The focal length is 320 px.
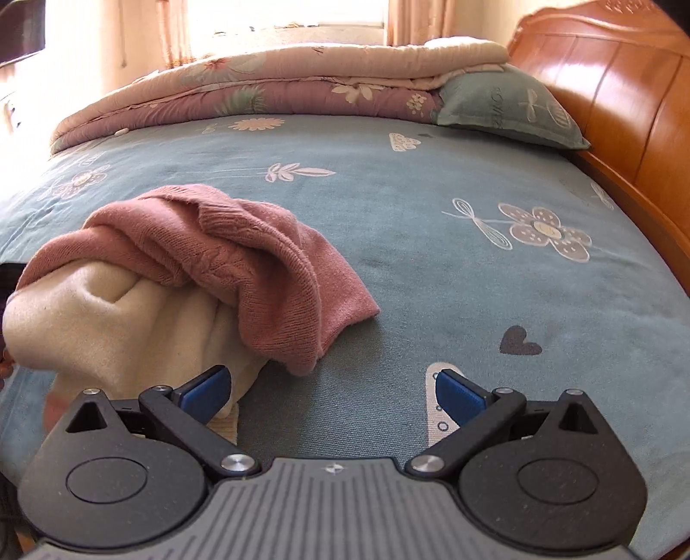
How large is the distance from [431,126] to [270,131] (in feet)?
1.409

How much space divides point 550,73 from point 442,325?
115.8 centimetres

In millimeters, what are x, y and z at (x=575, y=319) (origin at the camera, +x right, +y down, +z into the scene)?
(242, 24, 256)

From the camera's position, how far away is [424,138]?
0.648 metres

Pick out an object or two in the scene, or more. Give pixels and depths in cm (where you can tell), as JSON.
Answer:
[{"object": "wooden headboard", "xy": [625, 107]}, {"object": "pink knit sweater", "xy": [242, 254], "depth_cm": 16.8}, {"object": "folded pink floral quilt", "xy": [258, 94], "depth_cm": 80.3}, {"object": "blue pillow", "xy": [509, 107], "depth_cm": 61.9}, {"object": "blue flowered bedsheet", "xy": [431, 280], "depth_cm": 29.8}]

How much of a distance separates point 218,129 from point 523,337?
82.4 centimetres

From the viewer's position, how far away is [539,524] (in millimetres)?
34

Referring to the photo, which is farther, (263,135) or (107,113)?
(107,113)

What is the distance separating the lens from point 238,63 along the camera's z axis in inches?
29.68

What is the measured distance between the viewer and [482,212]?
40.8cm

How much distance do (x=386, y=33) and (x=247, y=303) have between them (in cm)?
240.1

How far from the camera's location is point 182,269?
152 mm

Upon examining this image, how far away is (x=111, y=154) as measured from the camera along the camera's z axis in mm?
666

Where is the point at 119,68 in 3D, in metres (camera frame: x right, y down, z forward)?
(-1.676, -1.772, 1.585)

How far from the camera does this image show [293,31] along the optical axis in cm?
177.7

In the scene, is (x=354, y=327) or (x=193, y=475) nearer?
(x=193, y=475)

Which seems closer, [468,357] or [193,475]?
[193,475]

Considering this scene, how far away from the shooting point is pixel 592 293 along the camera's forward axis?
0.927 feet
